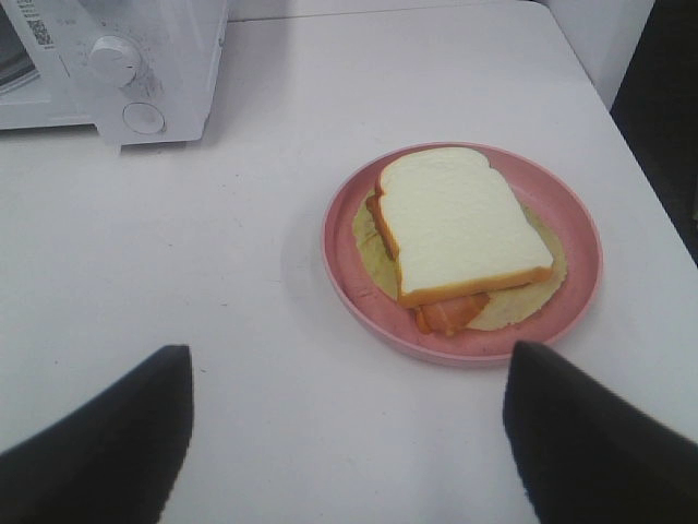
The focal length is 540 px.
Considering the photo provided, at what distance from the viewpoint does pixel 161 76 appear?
0.463m

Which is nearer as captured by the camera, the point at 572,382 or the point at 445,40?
the point at 572,382

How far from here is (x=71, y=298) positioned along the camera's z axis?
42.9 centimetres

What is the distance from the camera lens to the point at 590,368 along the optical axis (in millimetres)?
374

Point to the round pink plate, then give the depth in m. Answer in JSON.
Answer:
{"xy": [567, 218], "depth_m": 0.433}

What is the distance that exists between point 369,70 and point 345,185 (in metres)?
0.220

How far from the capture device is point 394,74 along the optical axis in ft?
1.981

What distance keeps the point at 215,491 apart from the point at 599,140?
44.6 cm

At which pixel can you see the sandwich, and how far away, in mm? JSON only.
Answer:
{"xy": [458, 224], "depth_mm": 392}

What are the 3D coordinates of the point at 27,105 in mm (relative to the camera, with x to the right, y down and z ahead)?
(-280, -119, 479)

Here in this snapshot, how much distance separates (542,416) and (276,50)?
0.612 metres

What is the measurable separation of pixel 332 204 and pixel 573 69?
34.2cm

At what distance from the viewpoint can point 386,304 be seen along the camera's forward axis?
40.1cm

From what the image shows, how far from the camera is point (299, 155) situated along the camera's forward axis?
0.525 m

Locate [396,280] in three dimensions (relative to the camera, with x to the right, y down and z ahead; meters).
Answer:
(0.033, 0.026, 0.382)

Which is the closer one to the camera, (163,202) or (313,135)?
(163,202)

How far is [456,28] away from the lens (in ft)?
2.166

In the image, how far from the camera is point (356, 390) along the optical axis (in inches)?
14.57

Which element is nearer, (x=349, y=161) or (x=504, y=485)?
(x=504, y=485)
